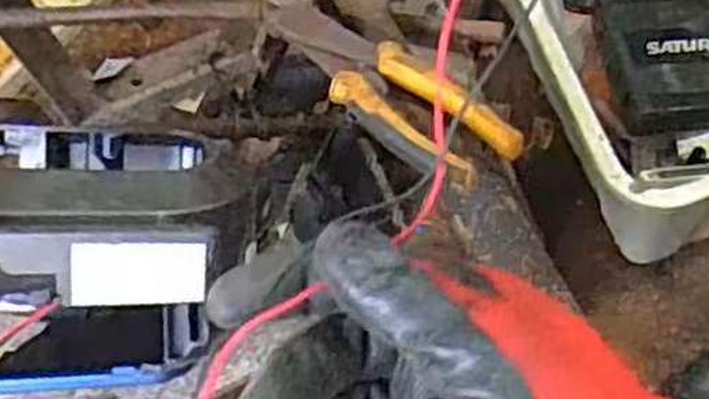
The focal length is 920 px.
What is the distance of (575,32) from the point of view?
68.2 centimetres

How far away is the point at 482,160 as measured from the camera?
0.454 meters

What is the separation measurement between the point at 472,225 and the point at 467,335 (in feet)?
0.608

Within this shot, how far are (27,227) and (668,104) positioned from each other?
0.414 meters

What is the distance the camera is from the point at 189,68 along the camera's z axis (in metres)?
0.944

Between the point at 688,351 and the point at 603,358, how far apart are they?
57.1 centimetres

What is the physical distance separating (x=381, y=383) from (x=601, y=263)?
0.582 m

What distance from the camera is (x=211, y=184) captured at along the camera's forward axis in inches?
16.61

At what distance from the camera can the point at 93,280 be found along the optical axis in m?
0.385

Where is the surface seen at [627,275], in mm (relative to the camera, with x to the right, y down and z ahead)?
(254, 71, 837)

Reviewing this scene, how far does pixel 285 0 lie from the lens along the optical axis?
1.704 feet

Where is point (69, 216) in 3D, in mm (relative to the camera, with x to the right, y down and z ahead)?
(-115, 7, 395)

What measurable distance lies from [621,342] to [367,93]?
19.48 inches

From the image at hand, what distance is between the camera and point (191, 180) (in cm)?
41.9

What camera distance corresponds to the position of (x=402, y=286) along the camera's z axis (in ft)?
0.881

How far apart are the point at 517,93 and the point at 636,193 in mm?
364

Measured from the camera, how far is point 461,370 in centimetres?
25.6

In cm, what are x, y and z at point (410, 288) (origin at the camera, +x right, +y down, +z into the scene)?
(1.7, 2.6, 26.8)
